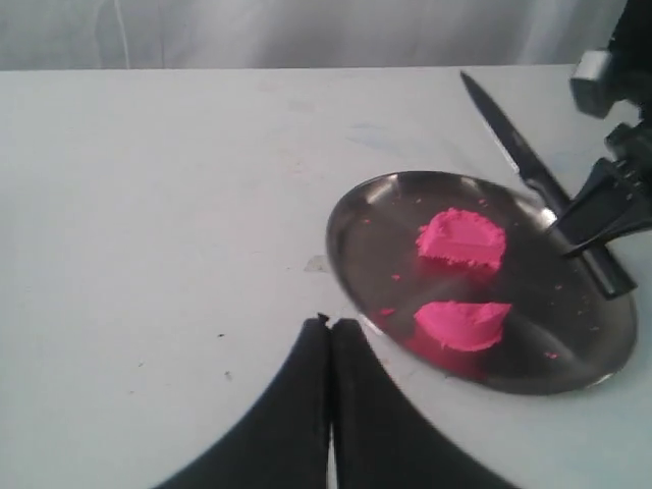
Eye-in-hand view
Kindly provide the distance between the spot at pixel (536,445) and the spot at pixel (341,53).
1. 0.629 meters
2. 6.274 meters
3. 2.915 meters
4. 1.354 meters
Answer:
1
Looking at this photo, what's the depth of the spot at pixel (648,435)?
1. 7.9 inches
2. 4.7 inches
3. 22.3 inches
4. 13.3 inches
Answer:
4
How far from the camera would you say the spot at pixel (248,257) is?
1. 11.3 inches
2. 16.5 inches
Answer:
2
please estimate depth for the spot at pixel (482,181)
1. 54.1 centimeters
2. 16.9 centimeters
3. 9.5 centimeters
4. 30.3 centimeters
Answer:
1
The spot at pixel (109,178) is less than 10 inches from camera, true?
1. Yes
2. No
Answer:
2
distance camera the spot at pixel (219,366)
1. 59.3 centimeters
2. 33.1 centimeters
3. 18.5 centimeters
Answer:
2
